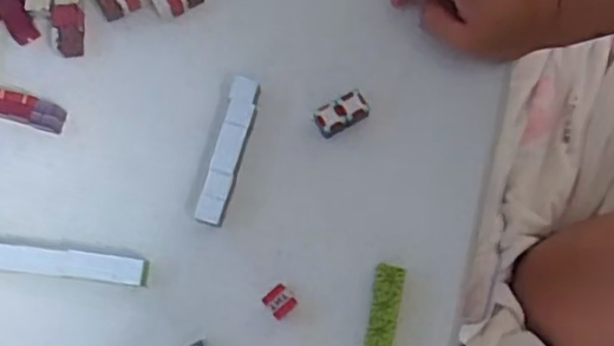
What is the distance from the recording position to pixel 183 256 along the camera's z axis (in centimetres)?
57.2

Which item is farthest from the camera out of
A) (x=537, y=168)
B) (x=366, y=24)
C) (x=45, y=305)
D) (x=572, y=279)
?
(x=537, y=168)

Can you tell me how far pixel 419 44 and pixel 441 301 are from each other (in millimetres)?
216

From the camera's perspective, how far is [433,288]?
56.5 centimetres

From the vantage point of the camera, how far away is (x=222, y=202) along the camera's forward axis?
1.856ft

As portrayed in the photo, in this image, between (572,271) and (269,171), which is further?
(572,271)

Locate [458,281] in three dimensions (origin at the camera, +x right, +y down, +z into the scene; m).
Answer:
(0.118, 0.085, 0.565)

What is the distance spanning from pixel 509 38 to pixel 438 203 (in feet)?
0.47

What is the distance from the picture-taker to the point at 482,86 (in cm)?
59.9

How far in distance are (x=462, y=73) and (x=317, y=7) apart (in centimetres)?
13.8

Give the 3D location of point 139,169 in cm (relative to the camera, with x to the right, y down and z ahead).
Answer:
(-13.9, -0.3, 59.7)

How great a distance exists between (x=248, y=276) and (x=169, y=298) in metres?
0.07

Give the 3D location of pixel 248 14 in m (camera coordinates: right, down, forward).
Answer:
(-0.051, -0.137, 0.620)

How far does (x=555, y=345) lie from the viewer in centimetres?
73.6

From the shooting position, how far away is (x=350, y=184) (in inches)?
22.88

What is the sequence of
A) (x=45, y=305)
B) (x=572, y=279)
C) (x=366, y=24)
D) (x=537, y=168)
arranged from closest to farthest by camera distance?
(x=45, y=305) → (x=366, y=24) → (x=572, y=279) → (x=537, y=168)

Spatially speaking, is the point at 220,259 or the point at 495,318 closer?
the point at 220,259

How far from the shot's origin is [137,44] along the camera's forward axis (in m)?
0.61

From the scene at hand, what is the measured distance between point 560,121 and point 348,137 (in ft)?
1.06

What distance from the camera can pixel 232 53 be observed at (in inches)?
23.86

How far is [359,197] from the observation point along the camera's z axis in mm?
579

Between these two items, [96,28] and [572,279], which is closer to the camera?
[96,28]

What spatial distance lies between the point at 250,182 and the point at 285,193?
29mm
